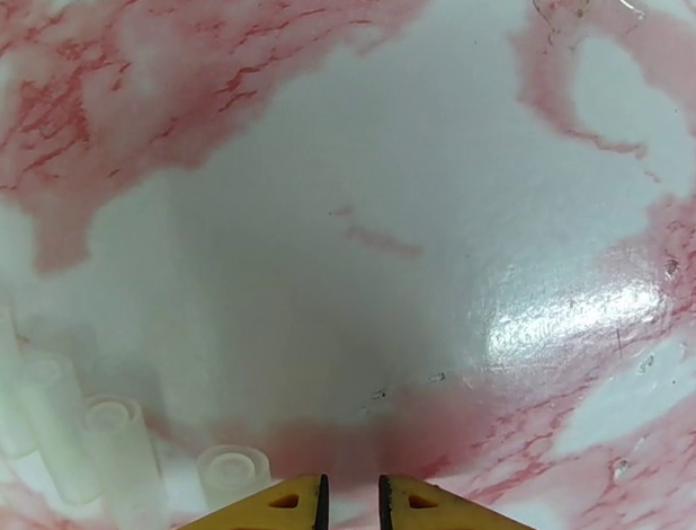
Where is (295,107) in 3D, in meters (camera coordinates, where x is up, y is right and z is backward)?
(0.024, -0.008, -0.071)

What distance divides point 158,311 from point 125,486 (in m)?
0.057

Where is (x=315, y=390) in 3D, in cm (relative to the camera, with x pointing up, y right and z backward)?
(-2.4, -0.6, -8.9)

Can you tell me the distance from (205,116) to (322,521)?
0.071 metres

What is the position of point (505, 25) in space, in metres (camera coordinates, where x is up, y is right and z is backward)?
(0.037, 0.024, -0.064)

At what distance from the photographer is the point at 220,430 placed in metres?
0.094

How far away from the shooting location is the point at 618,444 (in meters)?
0.094

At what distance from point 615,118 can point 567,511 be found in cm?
9.6

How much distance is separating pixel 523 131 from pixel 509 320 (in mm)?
33

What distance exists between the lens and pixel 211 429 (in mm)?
94

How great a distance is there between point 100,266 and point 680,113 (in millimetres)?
111

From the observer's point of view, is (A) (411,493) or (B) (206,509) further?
(B) (206,509)

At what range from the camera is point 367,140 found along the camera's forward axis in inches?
2.84

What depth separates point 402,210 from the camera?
0.076 m

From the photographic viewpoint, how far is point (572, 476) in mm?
97

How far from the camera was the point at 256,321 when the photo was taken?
8.4 cm

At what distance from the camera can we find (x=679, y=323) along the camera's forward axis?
0.269 ft

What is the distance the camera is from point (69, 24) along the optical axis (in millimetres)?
65

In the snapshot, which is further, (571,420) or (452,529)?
(571,420)
